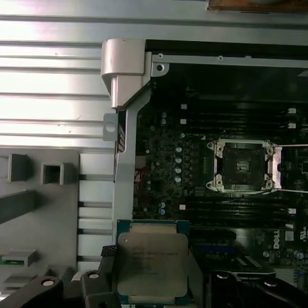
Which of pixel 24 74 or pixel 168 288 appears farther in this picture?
pixel 24 74

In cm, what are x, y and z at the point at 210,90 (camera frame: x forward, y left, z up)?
(31.0, -6.8, 7.6)

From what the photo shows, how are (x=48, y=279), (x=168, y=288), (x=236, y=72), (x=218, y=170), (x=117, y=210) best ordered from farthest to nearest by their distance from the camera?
(x=218, y=170) > (x=236, y=72) > (x=117, y=210) > (x=168, y=288) > (x=48, y=279)

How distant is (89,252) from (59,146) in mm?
163

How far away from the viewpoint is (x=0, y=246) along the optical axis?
0.35 meters

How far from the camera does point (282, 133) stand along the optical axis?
0.37 metres

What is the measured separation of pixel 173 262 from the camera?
15.2 cm

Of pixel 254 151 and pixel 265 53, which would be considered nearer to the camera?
pixel 265 53

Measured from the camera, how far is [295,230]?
14.37 inches

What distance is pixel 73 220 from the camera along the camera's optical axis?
1.186 ft

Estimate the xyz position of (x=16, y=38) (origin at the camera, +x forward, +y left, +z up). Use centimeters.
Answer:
(37.4, 21.0, 17.6)

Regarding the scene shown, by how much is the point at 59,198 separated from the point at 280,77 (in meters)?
0.31

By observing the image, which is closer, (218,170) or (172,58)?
(172,58)

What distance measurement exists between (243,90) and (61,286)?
11.34 inches

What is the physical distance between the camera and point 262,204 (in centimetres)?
36.0

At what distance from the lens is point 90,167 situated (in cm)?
37.2

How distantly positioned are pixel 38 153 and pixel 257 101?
1.056 ft

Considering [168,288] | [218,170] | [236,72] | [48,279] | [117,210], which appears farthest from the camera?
[218,170]

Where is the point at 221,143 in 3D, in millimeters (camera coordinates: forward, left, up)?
(362, -94, 14)

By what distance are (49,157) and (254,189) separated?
0.30m

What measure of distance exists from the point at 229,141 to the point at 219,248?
5.76 inches

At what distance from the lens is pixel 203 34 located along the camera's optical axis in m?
0.39

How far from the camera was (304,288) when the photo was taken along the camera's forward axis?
0.36m
